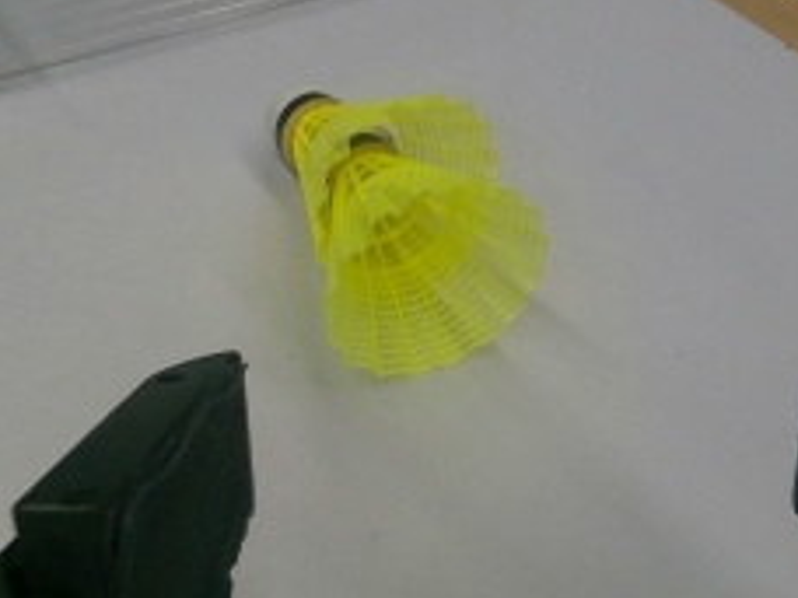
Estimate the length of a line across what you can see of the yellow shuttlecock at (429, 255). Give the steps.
Physical size ≈ 7.8 cm
Edges: (389, 102), (457, 359)
Size in the image = √((457 - 389)² + (359 - 102)²) = 266 px
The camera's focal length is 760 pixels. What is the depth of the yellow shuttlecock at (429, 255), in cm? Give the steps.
Distance = focal length × physical size / size in the image = 760 × 7.8 / 266 = 22.3 cm
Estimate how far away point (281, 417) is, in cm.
21.0
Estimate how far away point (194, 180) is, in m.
0.256
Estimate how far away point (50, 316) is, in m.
0.218
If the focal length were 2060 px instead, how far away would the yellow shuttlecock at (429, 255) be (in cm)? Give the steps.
Distance = focal length × physical size / size in the image = 2060 × 7.8 / 266 = 60.4 cm
